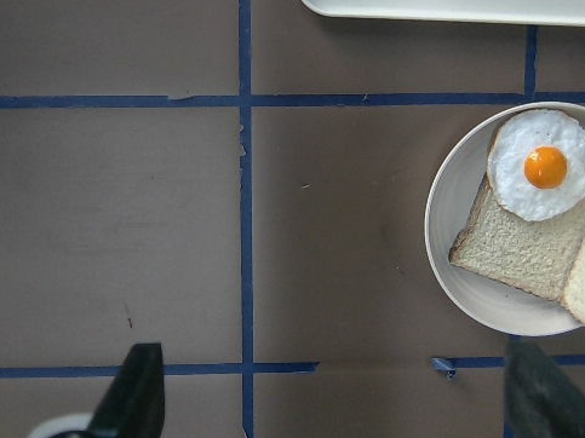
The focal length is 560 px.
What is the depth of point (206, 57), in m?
0.463
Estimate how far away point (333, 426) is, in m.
0.510
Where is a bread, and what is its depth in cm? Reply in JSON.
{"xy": [546, 259], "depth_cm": 47.4}
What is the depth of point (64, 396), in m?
0.499
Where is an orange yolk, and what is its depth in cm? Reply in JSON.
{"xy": [544, 165], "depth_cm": 44.5}
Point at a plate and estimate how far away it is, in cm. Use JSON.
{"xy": [506, 310], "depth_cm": 48.4}
